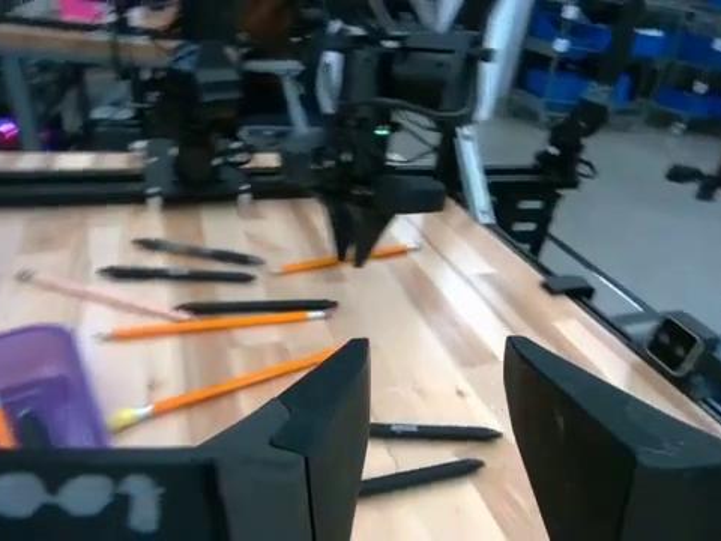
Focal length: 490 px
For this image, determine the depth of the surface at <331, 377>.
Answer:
8.4 centimeters
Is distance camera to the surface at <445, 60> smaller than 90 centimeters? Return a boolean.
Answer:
true
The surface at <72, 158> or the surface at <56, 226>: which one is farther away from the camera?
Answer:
the surface at <72, 158>
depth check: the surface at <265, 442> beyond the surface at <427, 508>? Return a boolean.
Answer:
false
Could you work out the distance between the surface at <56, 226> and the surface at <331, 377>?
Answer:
56.8 centimeters
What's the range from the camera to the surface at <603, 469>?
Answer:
6.3 centimeters
